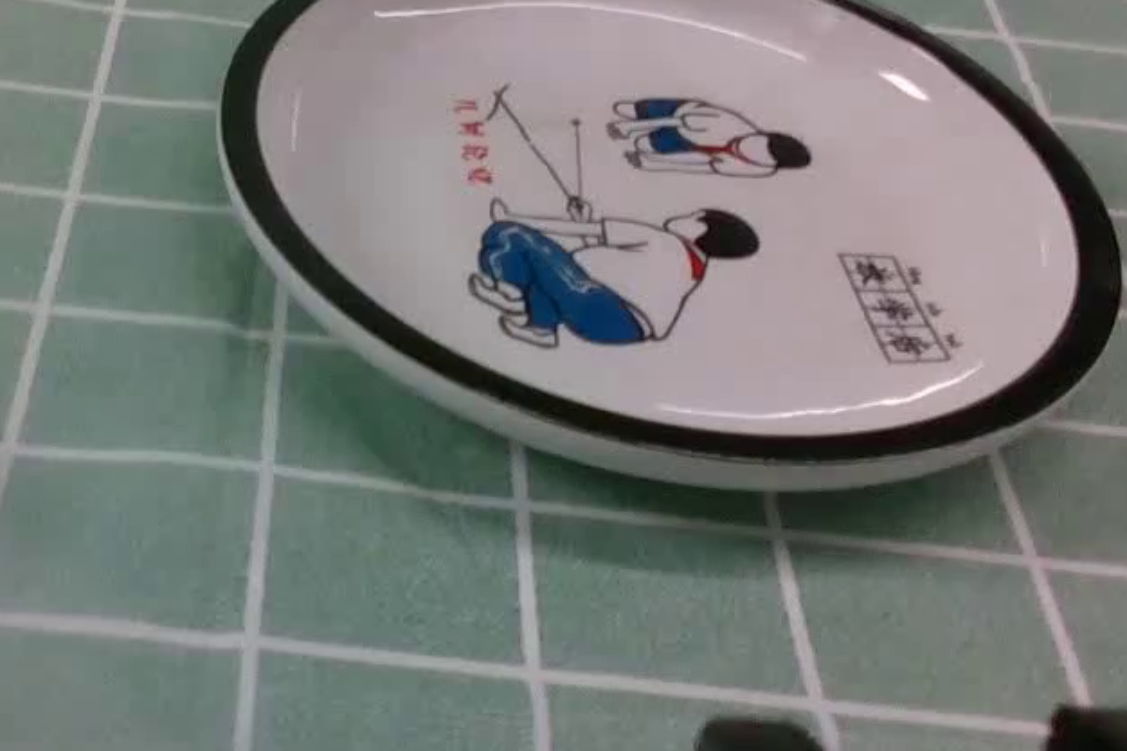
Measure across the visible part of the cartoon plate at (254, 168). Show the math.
Physical size ≈ 19.4 cm
Edge pixels: (226, 77), (1105, 344)
Apparent size = √((1105 - 226)² + (344 - 77)²) = 919 px
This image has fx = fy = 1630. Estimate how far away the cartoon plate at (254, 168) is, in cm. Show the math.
Depth = focal length · physical size / apparent size = 1630 · 19.4 / 919 = 34.4 cm
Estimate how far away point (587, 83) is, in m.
0.416
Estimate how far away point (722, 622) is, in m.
0.297
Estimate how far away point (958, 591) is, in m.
0.310
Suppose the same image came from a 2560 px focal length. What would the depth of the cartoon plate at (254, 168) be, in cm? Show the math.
Depth = focal length · physical size / apparent size = 2560 · 19.4 / 919 = 54.0 cm
